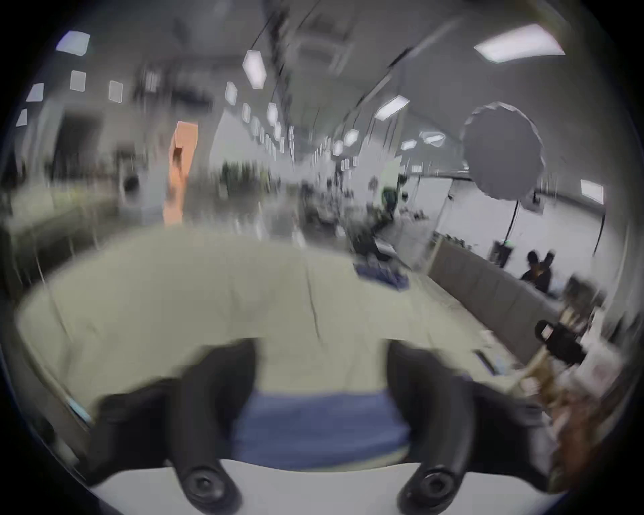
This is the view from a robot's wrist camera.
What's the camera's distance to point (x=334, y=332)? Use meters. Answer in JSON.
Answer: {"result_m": 0.519}
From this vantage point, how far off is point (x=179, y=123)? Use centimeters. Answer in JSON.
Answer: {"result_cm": 456.5}
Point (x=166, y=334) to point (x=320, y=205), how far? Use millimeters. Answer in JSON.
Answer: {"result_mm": 4315}
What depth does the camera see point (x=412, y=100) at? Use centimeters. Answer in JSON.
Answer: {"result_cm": 455.0}
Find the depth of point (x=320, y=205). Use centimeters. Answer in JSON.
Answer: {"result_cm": 436.2}
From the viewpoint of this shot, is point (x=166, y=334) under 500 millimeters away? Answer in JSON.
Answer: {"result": true}
